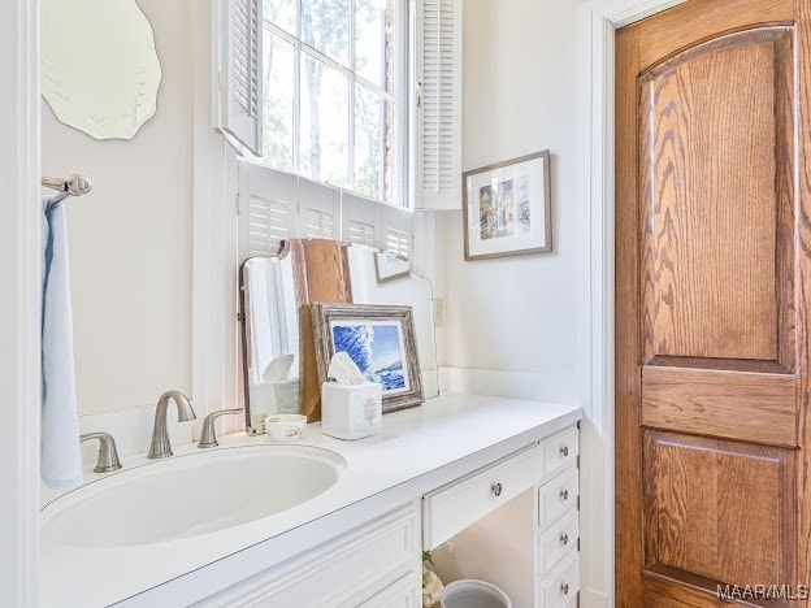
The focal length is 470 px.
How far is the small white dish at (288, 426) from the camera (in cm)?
120.8
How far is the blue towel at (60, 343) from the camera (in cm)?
56.5
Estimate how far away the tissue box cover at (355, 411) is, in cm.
126.9
